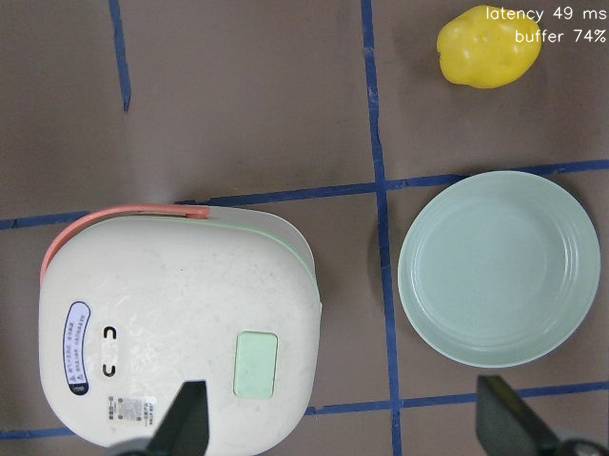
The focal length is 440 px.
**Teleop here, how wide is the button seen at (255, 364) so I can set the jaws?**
2.6 centimetres

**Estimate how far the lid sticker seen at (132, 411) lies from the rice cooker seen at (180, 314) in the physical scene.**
7.6 centimetres

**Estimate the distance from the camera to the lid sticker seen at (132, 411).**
29.0 centimetres

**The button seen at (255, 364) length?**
4.6 centimetres

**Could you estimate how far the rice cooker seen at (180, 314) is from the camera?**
28.1 centimetres

